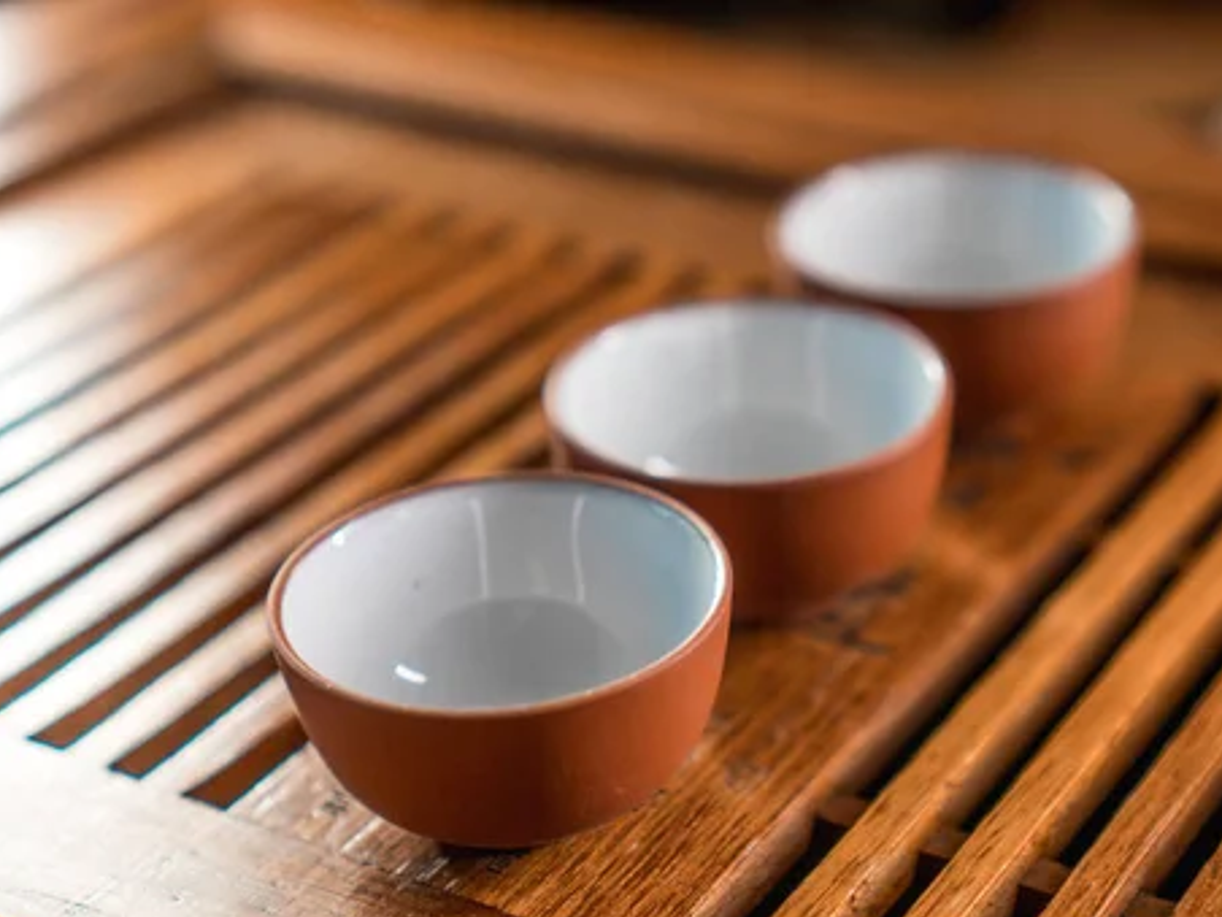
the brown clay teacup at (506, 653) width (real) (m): 0.06
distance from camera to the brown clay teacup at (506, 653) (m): 0.49
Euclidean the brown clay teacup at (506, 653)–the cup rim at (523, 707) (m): 0.06
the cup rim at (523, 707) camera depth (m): 0.42
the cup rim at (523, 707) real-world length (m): 0.06
